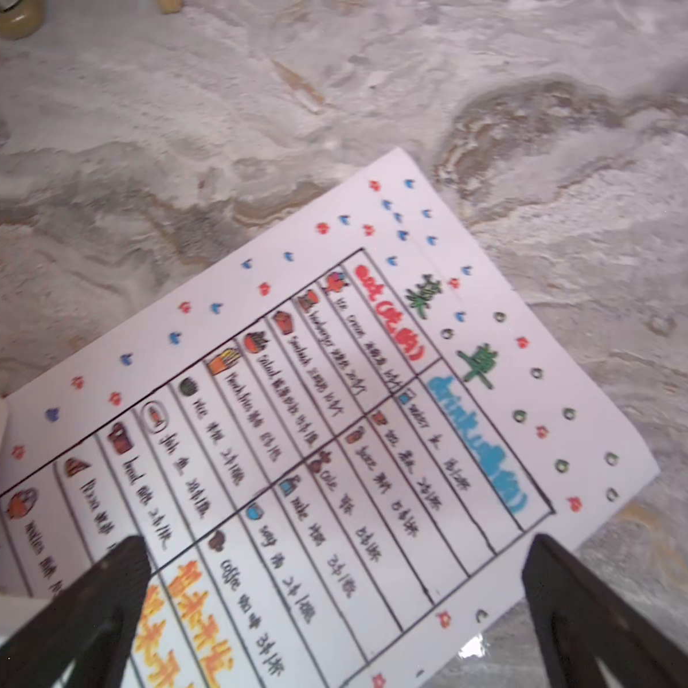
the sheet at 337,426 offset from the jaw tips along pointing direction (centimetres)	9.3
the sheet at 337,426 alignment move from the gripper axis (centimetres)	right 0.1, down 3.6
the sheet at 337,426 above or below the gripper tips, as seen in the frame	above
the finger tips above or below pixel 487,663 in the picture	above
